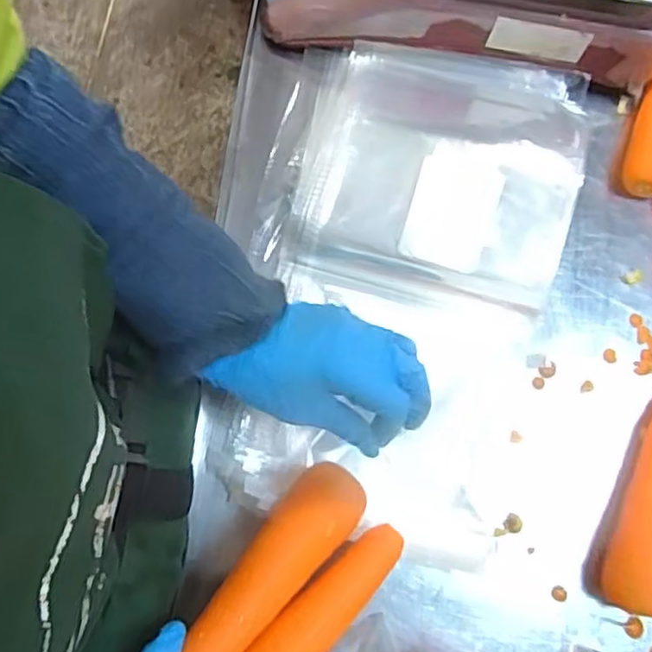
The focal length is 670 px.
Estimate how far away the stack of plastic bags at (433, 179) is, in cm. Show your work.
Edge pixels: (288, 146), (577, 198)
Actual size ~ 23.7 cm
Size in pixels = sqrt((577 - 288)**2 + (198 - 146)**2) = 294 px
Depth = focal length * actual size / size in pixels = 670 * 23.7 / 294 = 54.0 cm
